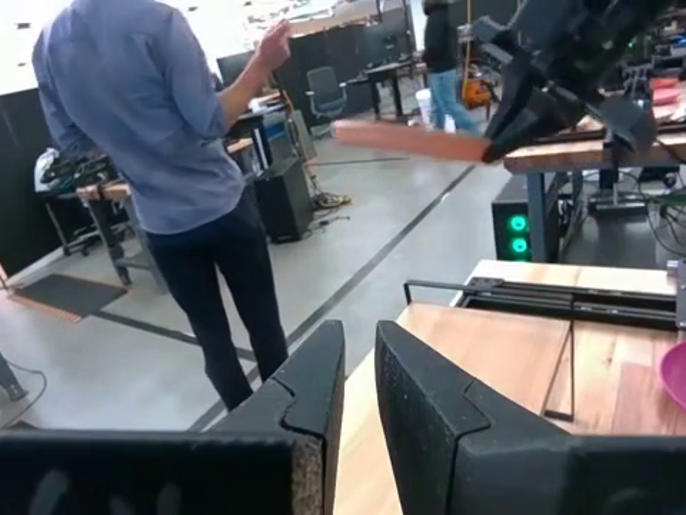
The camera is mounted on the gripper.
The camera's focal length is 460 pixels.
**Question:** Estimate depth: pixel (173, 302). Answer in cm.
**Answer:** 333.0 cm

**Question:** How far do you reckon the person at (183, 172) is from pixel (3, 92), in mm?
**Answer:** 4459 mm

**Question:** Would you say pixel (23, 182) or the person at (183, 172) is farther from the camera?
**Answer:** pixel (23, 182)

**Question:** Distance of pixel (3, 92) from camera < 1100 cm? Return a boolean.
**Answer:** true

